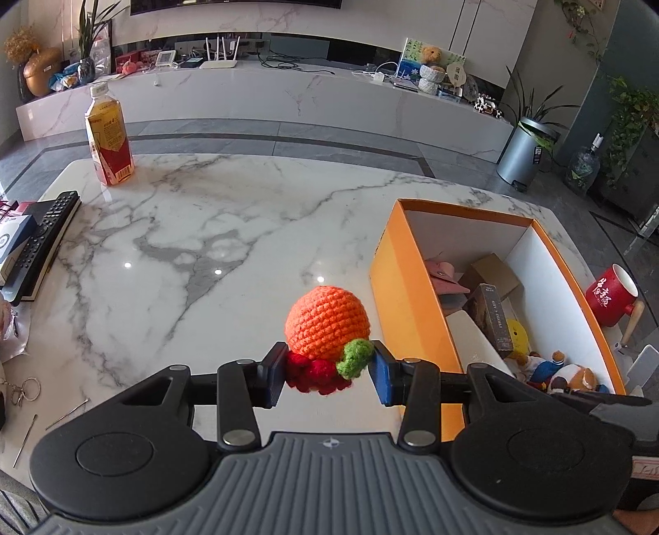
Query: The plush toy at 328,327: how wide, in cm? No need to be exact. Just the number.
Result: 4
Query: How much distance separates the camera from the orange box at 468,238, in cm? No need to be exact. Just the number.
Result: 35
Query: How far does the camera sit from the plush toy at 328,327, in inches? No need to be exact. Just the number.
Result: 5
